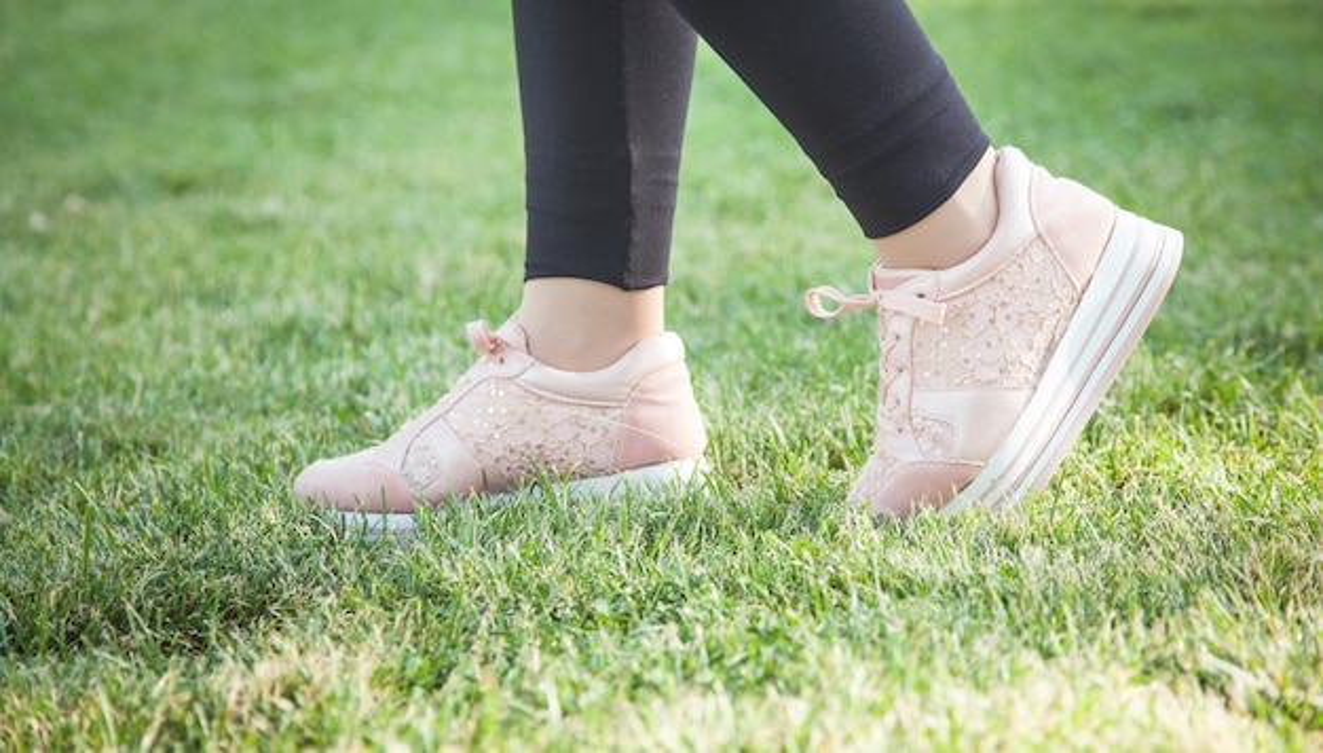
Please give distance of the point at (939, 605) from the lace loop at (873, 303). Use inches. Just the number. 8.2
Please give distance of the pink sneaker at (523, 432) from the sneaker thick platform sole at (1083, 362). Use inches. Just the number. 13.8
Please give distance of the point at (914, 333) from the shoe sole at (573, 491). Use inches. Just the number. 9.6
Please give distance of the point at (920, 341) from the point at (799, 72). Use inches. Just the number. 7.3
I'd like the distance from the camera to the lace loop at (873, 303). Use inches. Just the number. 45.7
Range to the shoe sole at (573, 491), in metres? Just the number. 1.230
